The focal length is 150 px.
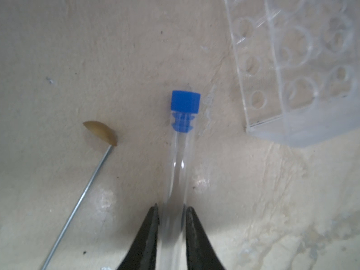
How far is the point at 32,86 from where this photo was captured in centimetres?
7.7

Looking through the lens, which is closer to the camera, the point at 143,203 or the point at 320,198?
the point at 143,203

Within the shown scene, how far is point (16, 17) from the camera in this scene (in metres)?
0.070

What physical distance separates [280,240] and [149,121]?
0.127 metres

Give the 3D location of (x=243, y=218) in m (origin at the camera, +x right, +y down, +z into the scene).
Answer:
(0.045, 0.055, 0.111)

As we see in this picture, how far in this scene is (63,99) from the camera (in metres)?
0.080

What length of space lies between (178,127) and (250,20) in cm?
7.2

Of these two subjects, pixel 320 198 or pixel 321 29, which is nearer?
pixel 321 29

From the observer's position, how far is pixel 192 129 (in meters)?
0.094

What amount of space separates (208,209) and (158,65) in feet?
0.303

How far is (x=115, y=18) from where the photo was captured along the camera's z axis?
7.8 centimetres

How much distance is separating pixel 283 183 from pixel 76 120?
0.140 meters

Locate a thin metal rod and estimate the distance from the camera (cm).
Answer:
[81,198], 9.0 cm

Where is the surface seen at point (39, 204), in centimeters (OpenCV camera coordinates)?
(-8.4, 3.9, 8.7)

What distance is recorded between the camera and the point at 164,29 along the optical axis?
0.083 meters

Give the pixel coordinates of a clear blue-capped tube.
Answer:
(178, 163)

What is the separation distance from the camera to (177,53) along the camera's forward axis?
86mm

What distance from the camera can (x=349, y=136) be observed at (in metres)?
0.114

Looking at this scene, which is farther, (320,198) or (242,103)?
(320,198)

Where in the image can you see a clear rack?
[292, 70]
